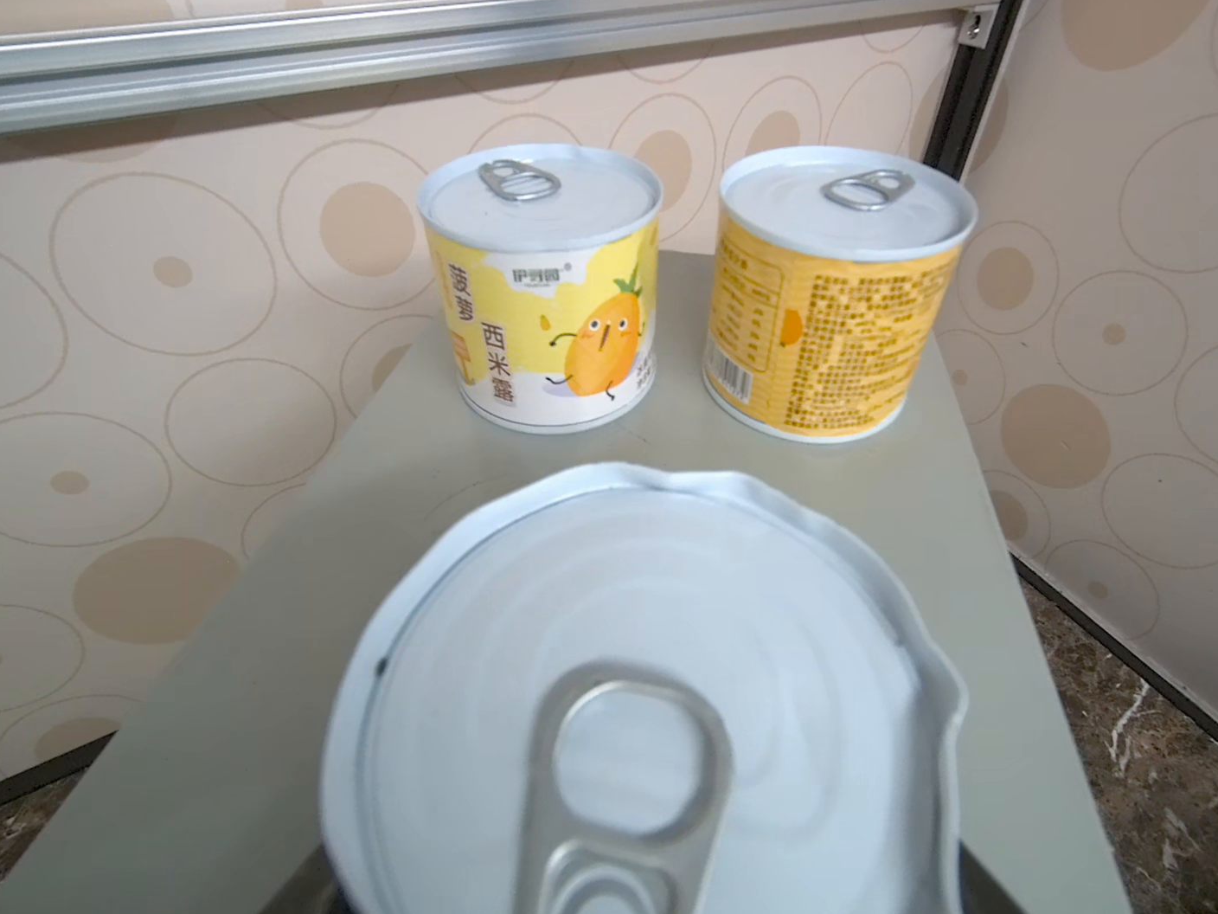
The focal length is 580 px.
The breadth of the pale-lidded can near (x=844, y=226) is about 2.6 inches.
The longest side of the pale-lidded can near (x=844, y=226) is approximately 3.8 inches.
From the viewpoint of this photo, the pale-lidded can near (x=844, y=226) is 6.6 inches away.
